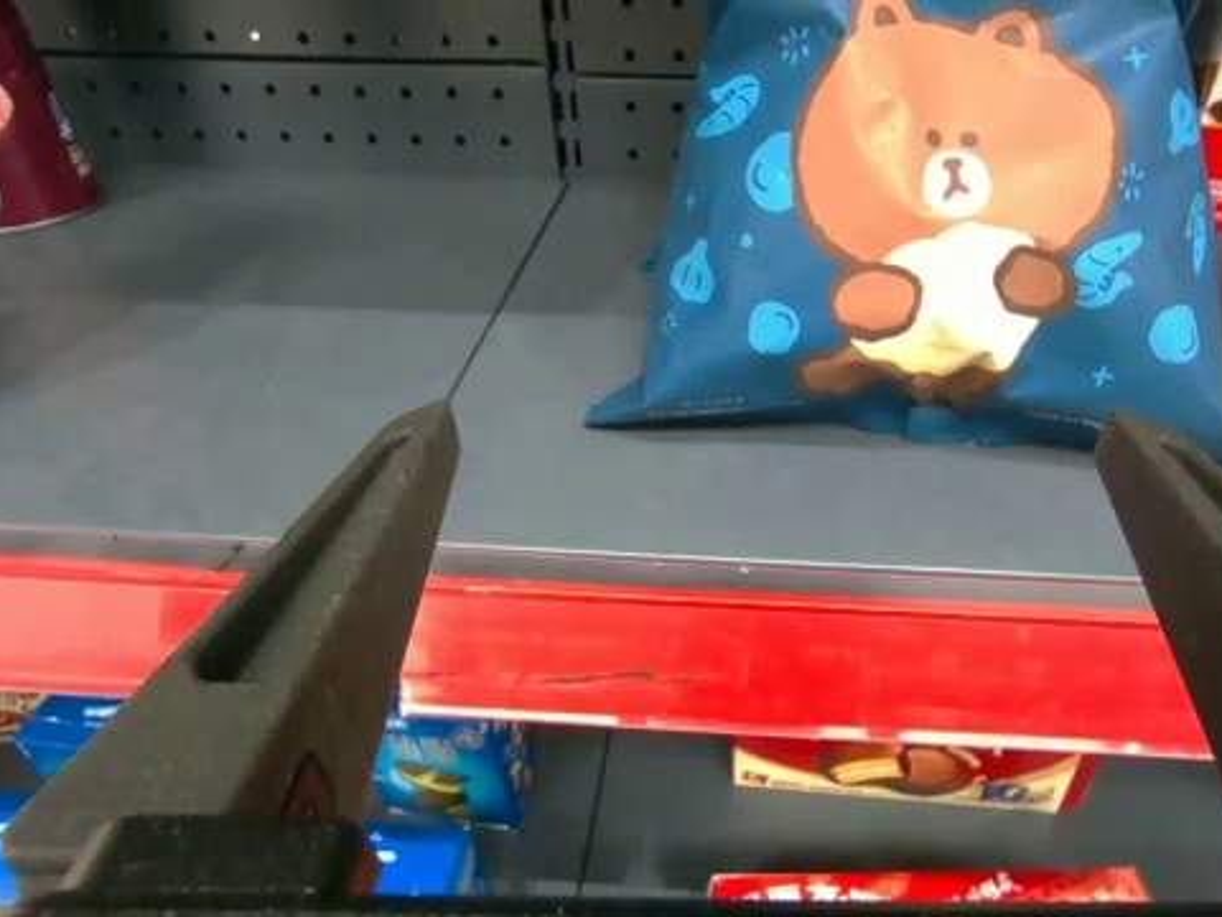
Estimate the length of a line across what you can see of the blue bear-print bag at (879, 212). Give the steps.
Real size ~ 16.3 cm
Edge pixels: (672, 199), (1213, 233)
Apparent size = sqrt((1213 - 672)**2 + (233 - 199)**2) = 542 px
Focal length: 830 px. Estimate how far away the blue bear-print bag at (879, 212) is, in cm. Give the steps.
Distance from the camera = focal length * real size / apparent size = 830 * 16.3 / 542 = 25.0 cm
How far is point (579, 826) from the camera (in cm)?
62.6
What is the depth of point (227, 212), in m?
0.43
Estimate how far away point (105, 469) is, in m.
0.26
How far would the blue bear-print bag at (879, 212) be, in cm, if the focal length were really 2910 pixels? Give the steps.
Distance from the camera = focal length * real size / apparent size = 2910 * 16.3 / 542 = 87.5 cm
